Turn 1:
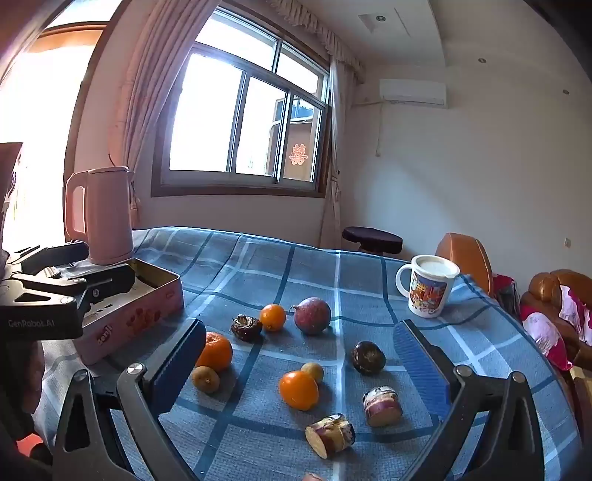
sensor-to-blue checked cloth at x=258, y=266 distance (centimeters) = 46.4
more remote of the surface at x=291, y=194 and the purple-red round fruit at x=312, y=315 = surface at x=291, y=194
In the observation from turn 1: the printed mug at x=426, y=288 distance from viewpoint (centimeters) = 34.9
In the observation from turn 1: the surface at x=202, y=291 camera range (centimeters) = 37.3
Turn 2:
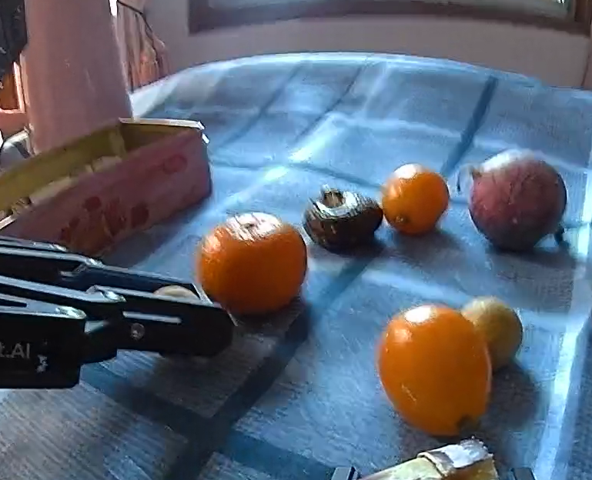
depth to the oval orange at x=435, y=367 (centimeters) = 12.3
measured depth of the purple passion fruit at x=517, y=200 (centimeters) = 20.5
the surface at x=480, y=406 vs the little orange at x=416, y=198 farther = little orange at x=416, y=198
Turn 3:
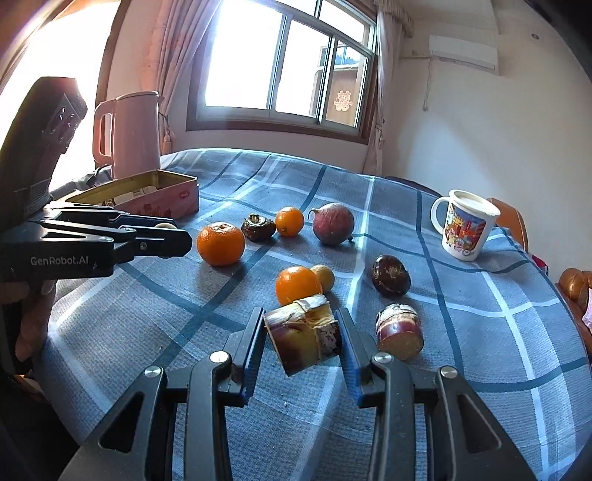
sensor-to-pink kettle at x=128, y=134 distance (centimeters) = 36.2
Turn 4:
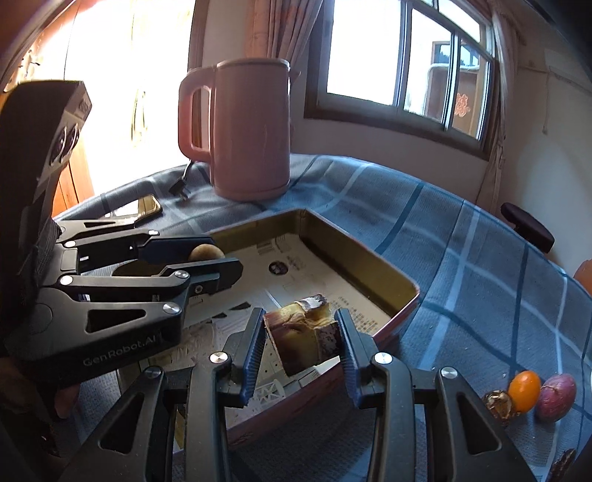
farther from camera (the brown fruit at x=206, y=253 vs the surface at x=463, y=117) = surface at x=463, y=117
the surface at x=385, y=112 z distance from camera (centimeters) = 107.5
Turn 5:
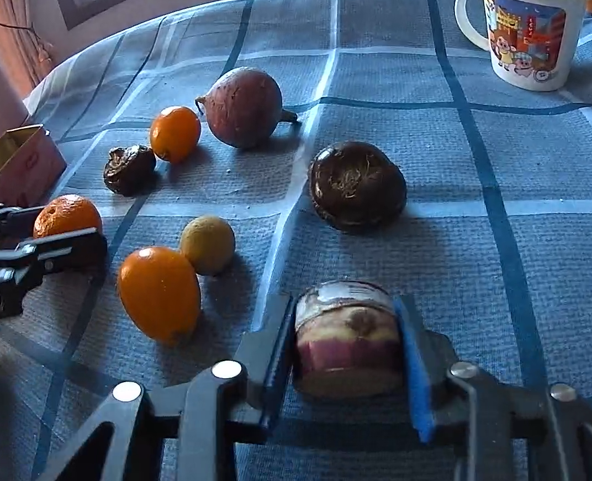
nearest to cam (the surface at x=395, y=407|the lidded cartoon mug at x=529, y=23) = surface at x=395, y=407
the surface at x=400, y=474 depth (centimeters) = 8.6
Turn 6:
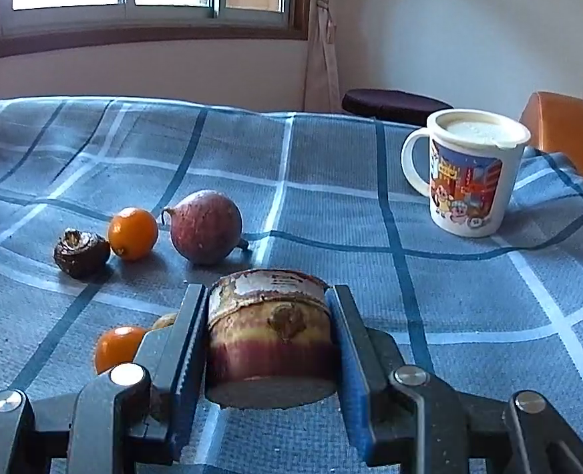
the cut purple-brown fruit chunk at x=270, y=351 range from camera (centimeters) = 9.1
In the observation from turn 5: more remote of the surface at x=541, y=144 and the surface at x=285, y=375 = surface at x=541, y=144
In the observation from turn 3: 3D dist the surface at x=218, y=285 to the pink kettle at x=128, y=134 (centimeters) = 48.7
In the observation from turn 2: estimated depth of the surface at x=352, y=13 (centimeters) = 138.9
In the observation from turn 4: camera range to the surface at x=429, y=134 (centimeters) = 116.3
